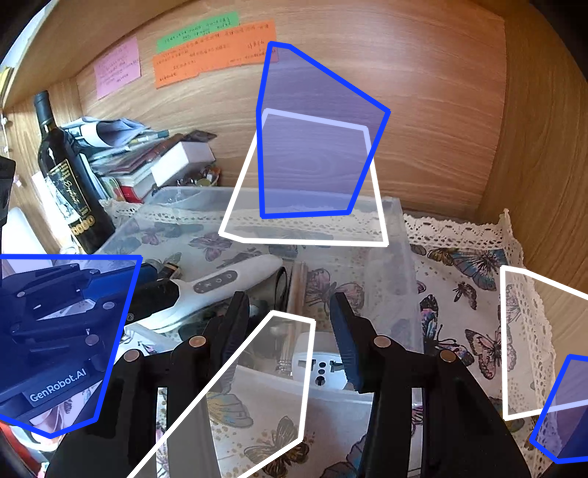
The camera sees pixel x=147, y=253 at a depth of 10.0 inches.
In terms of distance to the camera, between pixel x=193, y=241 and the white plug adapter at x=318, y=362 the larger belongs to pixel x=193, y=241.
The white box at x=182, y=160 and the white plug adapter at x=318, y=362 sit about 11.0 inches from each other.
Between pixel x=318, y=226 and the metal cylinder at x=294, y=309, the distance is 4.6 inches.
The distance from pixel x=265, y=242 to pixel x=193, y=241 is 3.7 inches.
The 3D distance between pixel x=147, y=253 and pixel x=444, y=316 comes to 13.5 inches.
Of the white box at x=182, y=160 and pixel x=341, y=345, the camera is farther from the white box at x=182, y=160.
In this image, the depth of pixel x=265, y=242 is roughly 10.1 inches.
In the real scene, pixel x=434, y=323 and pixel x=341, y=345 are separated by 5.2 inches, point to point.
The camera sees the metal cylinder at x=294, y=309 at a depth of 7.1 inches.
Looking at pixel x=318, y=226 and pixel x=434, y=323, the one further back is pixel x=318, y=226.
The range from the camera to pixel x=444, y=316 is 6.4 inches.
